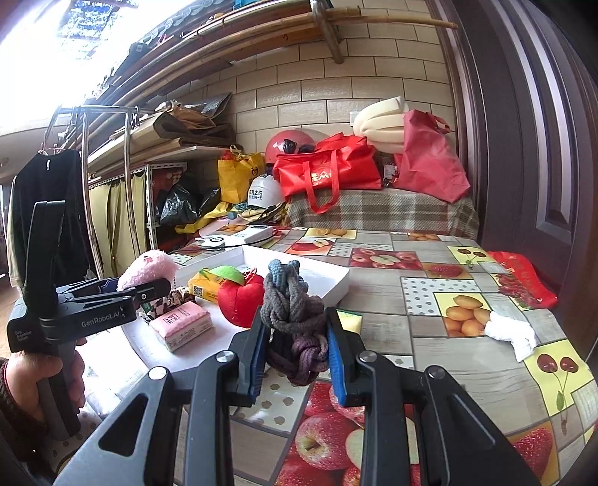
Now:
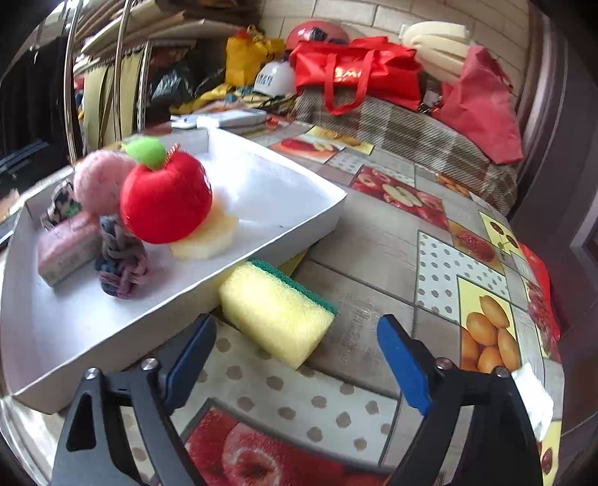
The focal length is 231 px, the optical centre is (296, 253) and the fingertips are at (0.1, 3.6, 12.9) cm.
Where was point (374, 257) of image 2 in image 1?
[375, 299]
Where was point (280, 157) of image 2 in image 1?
[298, 257]
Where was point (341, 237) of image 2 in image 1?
[353, 295]
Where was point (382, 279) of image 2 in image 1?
[383, 308]
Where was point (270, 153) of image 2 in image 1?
[290, 256]
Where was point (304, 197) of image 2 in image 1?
[324, 278]
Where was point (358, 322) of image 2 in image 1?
[376, 329]
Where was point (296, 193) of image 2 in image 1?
[318, 277]
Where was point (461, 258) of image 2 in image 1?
[435, 282]
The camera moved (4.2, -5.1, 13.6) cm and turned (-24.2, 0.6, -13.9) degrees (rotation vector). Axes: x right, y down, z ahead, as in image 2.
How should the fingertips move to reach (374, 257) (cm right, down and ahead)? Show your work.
In image 1: (375, 299)
Lens distortion: too large to triangulate
Depth ≈ 20.9 cm
Right of the camera ≈ 7.4 cm
Down from the camera ≈ 0.4 cm
Offset = (right, down, depth) − fingertips = (7.4, 0.4, 20.9) − (0.1, 3.6, 12.9) = (7.3, -3.2, 8.0) cm
Between the fingers? no
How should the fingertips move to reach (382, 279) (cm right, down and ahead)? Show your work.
In image 1: (383, 308)
Lens distortion: too large to triangulate
Depth ≈ 19.0 cm
Right of the camera ≈ 7.5 cm
Down from the camera ≈ 2.3 cm
Offset = (right, down, depth) − fingertips = (7.5, 2.3, 19.0) − (0.1, 3.6, 12.9) = (7.4, -1.3, 6.1) cm
Between the fingers? no
